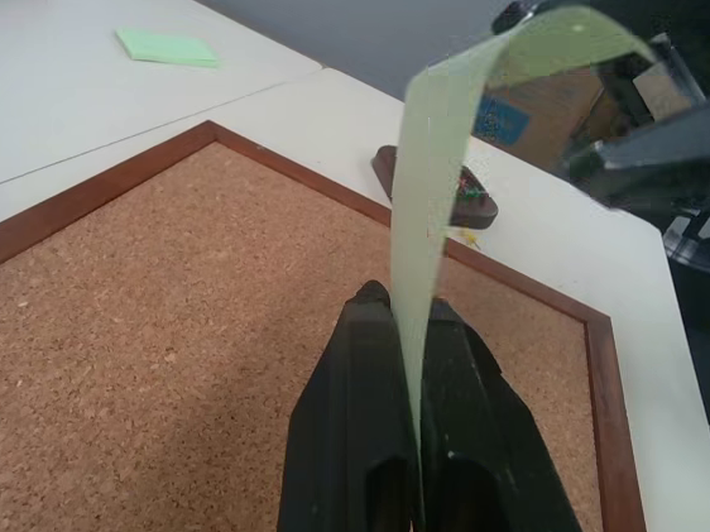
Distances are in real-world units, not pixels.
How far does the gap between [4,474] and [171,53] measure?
39.1 centimetres

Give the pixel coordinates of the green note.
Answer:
(449, 169)

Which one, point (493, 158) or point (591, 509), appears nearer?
point (591, 509)

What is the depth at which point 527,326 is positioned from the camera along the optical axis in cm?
27.9

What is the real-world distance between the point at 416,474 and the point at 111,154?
11.41 inches

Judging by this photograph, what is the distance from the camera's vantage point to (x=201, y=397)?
17.6 centimetres

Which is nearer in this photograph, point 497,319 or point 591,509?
point 591,509

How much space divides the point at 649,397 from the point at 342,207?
0.215 m

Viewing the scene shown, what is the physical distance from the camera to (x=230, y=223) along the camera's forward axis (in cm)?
25.8

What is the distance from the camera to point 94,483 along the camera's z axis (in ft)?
0.467

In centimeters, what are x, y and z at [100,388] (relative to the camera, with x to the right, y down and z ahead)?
(-8.6, 4.2, 16.5)

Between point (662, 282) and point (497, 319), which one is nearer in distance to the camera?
point (497, 319)

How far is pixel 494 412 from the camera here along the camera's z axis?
0.063 m

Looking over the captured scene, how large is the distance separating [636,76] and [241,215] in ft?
0.645

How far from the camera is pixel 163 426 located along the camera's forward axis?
0.163 m

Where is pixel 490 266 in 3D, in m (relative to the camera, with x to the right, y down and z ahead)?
(0.086, 0.000, 0.315)

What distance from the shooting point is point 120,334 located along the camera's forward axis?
18.4 centimetres

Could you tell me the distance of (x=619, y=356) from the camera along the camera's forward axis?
312 millimetres
